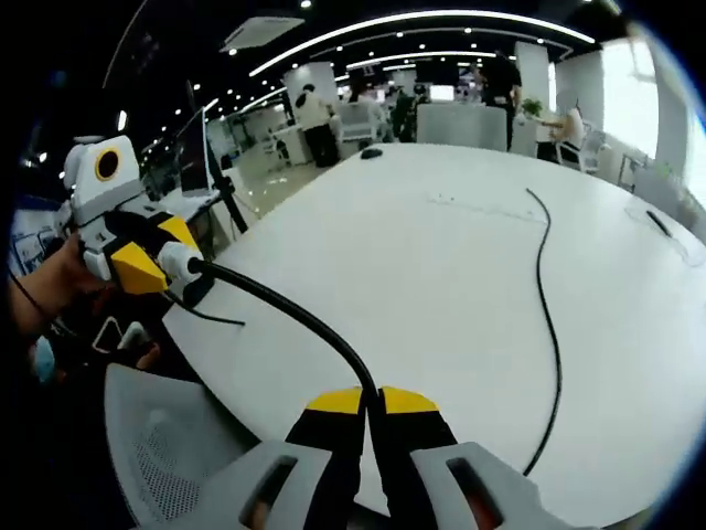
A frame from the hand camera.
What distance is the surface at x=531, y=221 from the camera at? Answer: 42 centimetres
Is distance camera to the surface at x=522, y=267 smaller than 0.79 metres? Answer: yes
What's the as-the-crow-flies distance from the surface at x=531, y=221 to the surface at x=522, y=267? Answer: 18 centimetres
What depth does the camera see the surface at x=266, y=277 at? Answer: 44 centimetres
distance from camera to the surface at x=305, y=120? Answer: 289 centimetres
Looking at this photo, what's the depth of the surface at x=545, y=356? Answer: 22 centimetres
